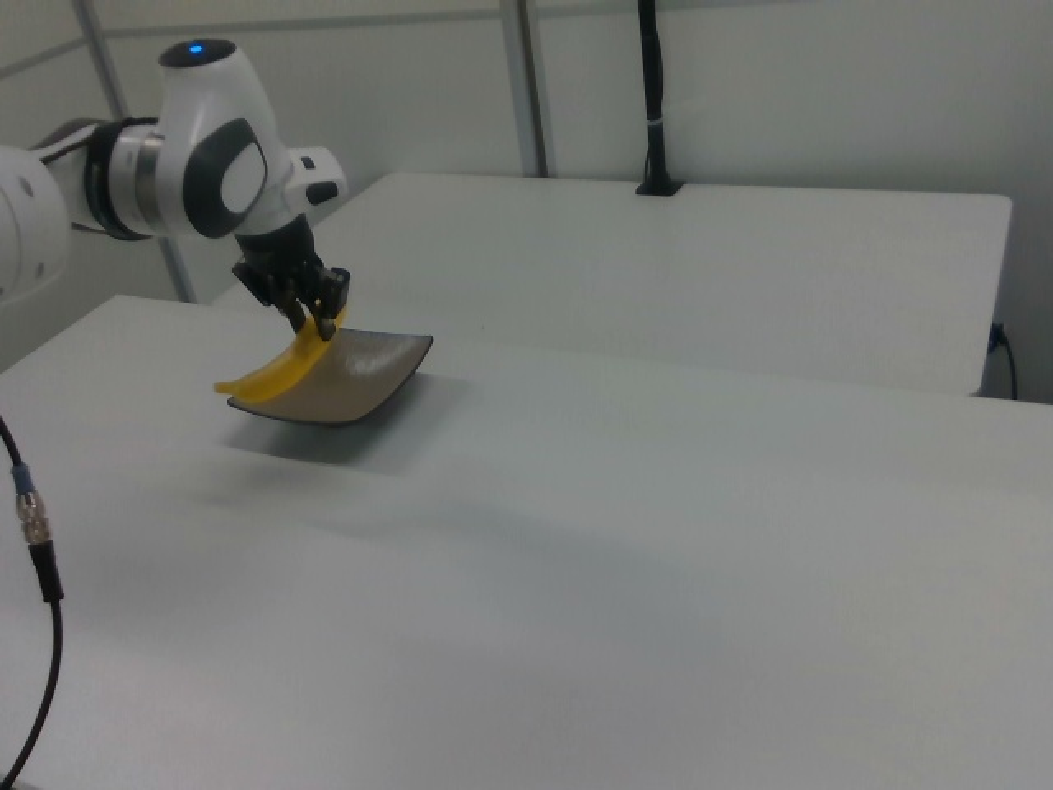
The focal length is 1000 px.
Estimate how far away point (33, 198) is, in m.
0.657
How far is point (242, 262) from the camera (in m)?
1.100
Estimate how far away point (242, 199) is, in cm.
89.0
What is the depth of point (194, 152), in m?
0.848
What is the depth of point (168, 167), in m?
0.843
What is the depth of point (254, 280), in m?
1.110
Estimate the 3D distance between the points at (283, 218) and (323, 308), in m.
0.141
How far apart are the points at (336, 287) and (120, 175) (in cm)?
26.1
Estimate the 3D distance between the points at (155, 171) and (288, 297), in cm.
30.0
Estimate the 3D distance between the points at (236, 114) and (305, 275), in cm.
21.3
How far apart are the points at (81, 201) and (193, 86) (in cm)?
14.1
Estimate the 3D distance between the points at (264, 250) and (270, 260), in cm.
1.4
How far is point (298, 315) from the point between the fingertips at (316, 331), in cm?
2.8
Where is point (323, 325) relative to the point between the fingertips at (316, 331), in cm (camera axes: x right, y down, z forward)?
1.4, -0.5, -3.2
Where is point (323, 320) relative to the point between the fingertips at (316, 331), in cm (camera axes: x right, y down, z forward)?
1.5, -1.1, -3.5
